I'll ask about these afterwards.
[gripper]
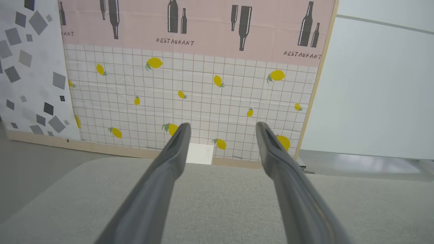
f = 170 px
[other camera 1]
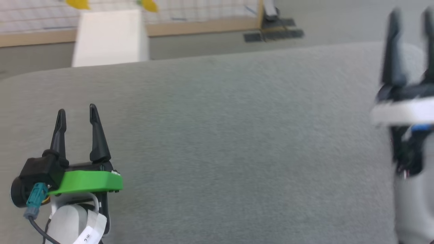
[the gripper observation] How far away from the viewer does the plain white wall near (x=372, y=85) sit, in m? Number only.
0.955

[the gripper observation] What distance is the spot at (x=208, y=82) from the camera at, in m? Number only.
0.815

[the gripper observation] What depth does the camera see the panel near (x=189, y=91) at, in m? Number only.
0.833

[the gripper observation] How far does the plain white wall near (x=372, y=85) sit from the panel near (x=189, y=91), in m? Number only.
1.085

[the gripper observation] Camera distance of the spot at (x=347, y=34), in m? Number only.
0.875

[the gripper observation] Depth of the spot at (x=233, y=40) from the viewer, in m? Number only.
0.745

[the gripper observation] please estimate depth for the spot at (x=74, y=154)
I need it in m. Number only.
0.989

